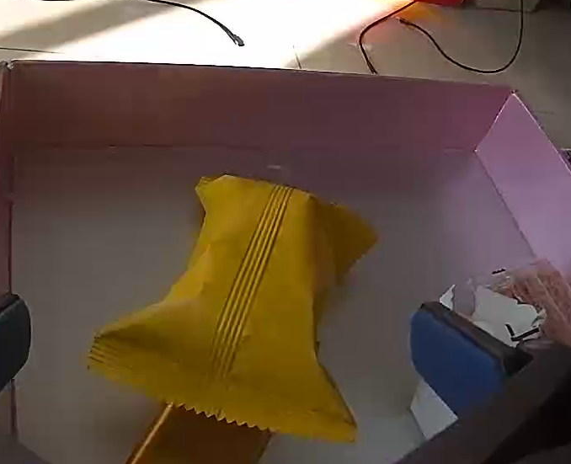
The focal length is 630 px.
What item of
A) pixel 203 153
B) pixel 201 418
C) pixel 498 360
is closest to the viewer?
pixel 498 360

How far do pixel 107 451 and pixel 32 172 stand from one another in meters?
0.116

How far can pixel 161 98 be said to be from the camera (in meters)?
0.248

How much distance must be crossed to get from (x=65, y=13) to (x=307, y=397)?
32.37 inches

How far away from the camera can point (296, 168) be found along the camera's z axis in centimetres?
28.4

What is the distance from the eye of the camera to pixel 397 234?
27.9 cm

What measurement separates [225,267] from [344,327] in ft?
0.271

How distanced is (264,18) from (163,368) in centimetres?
87.7

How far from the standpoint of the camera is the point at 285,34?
952 millimetres

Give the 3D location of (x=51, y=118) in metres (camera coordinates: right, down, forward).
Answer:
(-0.093, -0.044, 0.236)

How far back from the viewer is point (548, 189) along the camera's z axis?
0.947 ft

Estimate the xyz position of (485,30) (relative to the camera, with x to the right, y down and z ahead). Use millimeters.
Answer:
(404, -387, 1157)

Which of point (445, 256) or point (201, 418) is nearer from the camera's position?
point (201, 418)

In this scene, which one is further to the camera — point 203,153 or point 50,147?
point 203,153

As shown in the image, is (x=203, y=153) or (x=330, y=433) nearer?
(x=330, y=433)

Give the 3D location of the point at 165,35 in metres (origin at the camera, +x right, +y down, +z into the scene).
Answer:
(-0.171, -0.282, 0.863)

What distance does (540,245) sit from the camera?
0.963ft

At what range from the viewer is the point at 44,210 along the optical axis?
227 mm

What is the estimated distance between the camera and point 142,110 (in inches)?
9.82

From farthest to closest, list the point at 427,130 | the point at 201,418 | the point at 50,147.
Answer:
the point at 427,130 > the point at 50,147 > the point at 201,418

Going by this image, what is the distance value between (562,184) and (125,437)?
0.223 meters

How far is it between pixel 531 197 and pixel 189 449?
208mm

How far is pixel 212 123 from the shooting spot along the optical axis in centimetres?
26.5
